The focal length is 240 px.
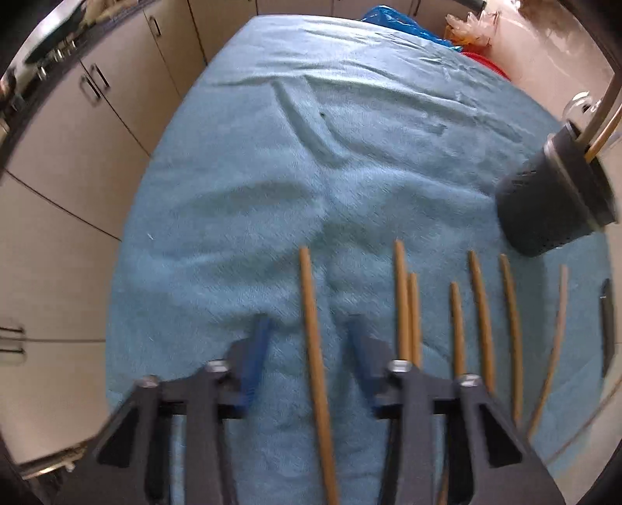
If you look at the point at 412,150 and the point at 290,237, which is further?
the point at 412,150

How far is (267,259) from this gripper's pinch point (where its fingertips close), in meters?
0.042

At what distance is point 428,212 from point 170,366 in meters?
0.193

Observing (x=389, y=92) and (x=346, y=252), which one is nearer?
(x=346, y=252)

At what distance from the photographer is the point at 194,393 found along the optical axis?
61 mm

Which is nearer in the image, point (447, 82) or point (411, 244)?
point (411, 244)

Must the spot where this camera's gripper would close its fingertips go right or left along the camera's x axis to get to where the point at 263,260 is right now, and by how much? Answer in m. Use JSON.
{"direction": "left", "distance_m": 0.025}

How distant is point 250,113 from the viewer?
161 millimetres

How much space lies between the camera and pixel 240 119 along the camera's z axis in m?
0.159

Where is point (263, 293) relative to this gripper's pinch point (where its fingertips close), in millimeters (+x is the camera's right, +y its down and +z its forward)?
(-25, -16, -1)

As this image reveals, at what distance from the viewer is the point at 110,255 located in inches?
26.06

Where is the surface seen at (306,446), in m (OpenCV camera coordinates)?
(-0.002, 0.110, 0.108)

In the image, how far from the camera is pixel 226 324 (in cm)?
12.4

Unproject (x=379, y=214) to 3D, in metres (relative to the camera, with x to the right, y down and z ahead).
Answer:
(0.044, -0.028, 0.144)

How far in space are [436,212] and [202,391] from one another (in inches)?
6.54

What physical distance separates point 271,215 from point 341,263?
0.163 ft

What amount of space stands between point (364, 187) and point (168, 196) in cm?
13.3

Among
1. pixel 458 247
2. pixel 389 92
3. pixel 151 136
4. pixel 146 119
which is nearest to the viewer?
pixel 458 247

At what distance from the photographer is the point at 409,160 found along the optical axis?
15.6 cm

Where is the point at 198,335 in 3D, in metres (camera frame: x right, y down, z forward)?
(-0.063, 0.043, 0.121)

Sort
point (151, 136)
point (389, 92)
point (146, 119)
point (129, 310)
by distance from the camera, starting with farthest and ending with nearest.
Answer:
point (151, 136) > point (146, 119) > point (389, 92) > point (129, 310)

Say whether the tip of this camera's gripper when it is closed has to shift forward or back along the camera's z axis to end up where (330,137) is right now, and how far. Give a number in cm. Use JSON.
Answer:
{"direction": "forward", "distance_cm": 2.6}

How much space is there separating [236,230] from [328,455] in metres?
0.146

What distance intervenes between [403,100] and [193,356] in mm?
261

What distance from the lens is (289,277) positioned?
0.433 ft

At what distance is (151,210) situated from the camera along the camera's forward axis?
0.450 feet

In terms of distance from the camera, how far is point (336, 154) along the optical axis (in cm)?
15.3
